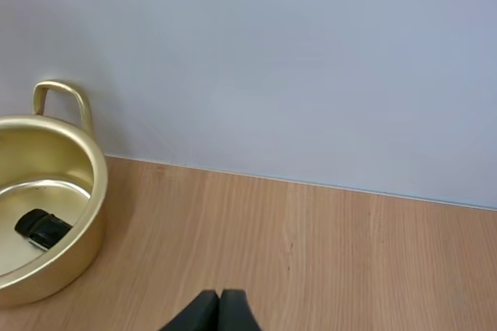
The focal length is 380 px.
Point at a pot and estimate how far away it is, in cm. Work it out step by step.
Pixel: (20, 164)
Opposite edges: (28, 115), (28, 302)
Span in pixels = 302 − 115 = 187 px
True span ≈ 15.1 cm
Distance from the camera = focal length × true span / span in pixels = 380 × 15.1 / 187 = 30.7 cm
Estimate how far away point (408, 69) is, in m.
0.264
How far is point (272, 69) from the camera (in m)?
0.280
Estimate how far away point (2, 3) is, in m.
0.265
